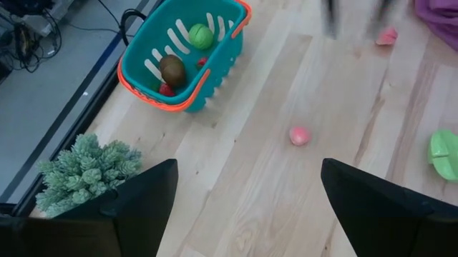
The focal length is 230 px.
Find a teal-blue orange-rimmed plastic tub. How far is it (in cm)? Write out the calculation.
Position in the image: (161, 39)
Endpoints: (146, 20), (227, 73)
Span in pixels = sqrt((227 - 146)**2 + (73 - 20)**2) = 97 px
Physical span ~ 16.9 cm
Depth = focal length * physical span / span in pixels = 230 * 16.9 / 97 = 40.1 cm
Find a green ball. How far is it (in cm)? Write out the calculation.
Position in the image: (201, 35)
Endpoints: (201, 23), (201, 49)
Span in pixels = 49 - 23 = 26 px
Physical span ~ 5.0 cm
Depth = focal length * physical span / span in pixels = 230 * 5.0 / 26 = 44.2 cm
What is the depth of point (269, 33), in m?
0.473
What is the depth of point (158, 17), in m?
0.417
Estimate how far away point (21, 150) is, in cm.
156.3
